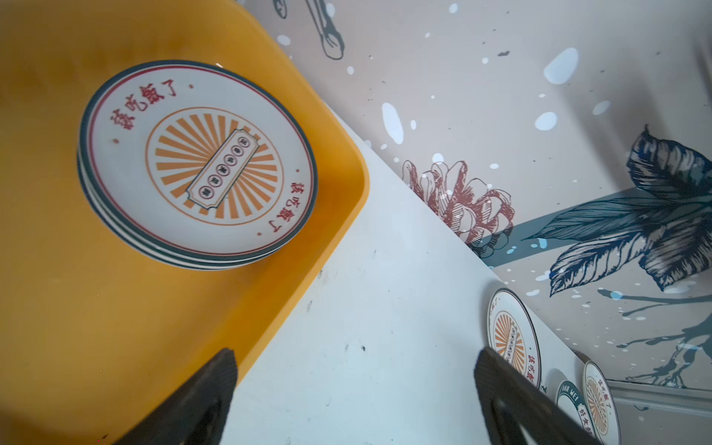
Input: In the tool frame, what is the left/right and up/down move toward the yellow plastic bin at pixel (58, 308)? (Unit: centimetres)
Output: left by 19.7 centimetres, down by 3.8 centimetres
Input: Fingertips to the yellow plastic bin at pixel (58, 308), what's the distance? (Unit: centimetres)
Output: roughly 21.1 centimetres
